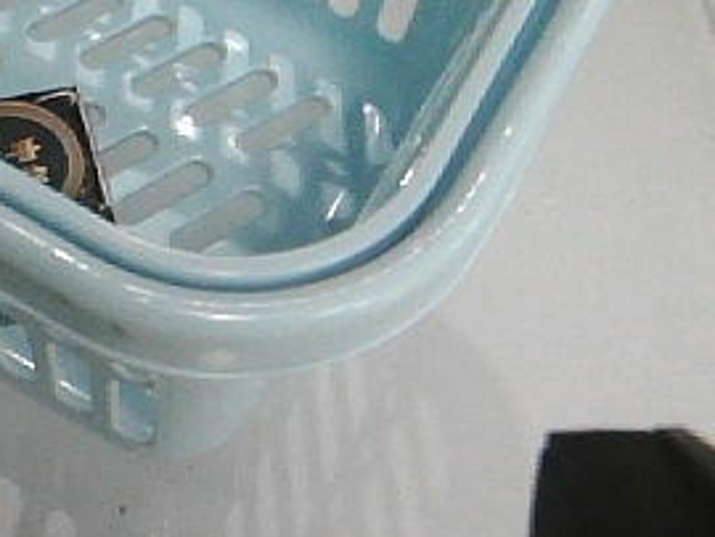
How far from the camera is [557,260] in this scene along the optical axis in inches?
18.25

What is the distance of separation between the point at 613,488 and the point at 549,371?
349mm

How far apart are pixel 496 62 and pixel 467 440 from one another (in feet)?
0.625

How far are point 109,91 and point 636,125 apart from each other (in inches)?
7.63

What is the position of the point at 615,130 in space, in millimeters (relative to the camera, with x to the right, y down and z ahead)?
(93, -51, 493)

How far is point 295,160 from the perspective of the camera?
1.477 feet

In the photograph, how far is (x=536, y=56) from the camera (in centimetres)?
26.4

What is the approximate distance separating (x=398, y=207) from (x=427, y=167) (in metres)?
0.011

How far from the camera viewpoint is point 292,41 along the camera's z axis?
0.467 meters

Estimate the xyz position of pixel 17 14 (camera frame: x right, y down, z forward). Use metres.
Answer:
(-0.122, -0.092, 0.456)

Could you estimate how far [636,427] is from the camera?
44.0 centimetres

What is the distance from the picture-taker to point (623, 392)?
446 mm

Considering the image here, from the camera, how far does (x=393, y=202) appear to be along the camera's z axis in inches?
9.59

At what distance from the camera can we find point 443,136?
253 mm

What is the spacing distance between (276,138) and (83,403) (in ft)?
0.395

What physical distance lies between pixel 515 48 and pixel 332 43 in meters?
0.207

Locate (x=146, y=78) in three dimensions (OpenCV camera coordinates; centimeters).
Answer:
(-7.4, -6.7, 45.3)

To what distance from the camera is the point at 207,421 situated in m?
0.354
